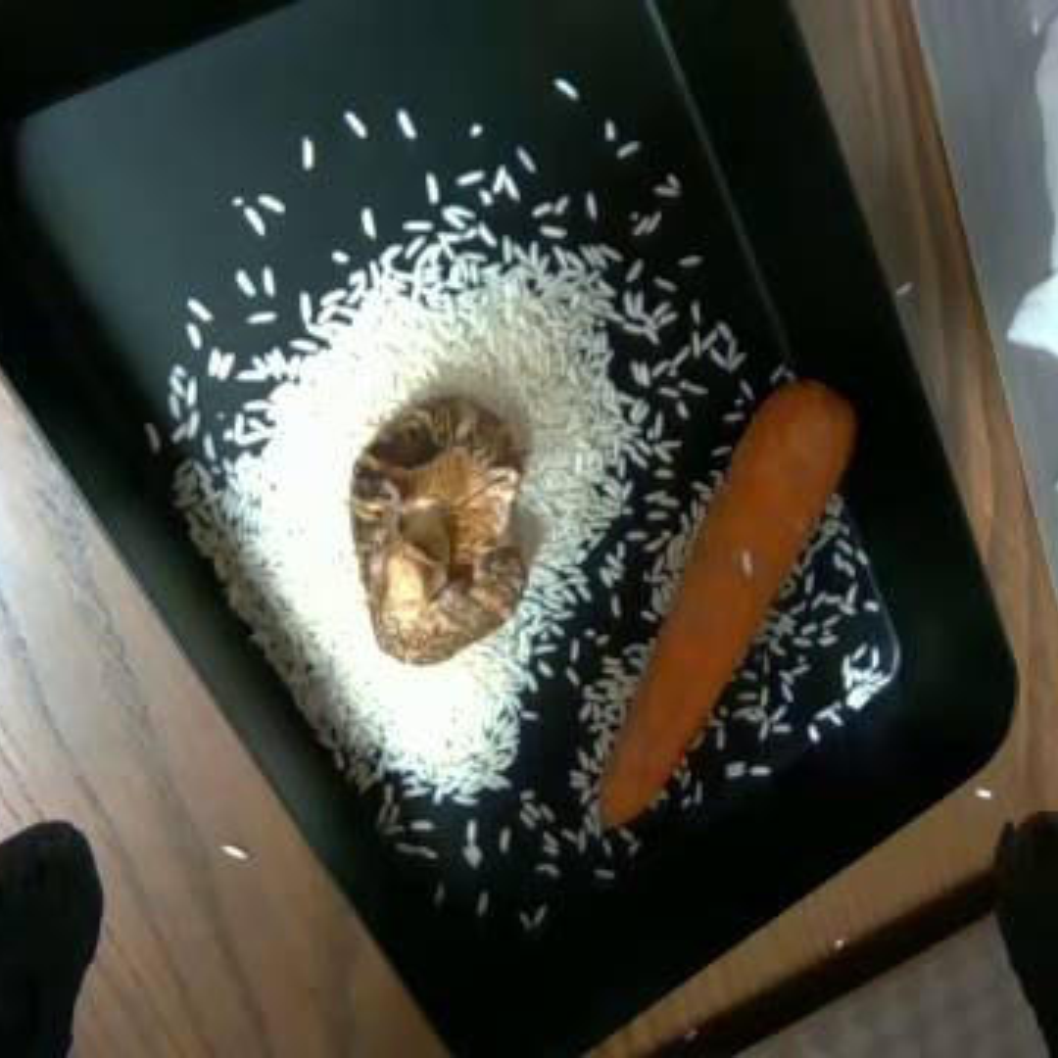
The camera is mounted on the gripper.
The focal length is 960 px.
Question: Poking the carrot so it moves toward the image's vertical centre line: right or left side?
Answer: right

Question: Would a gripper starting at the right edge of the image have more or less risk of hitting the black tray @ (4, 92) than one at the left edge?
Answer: less

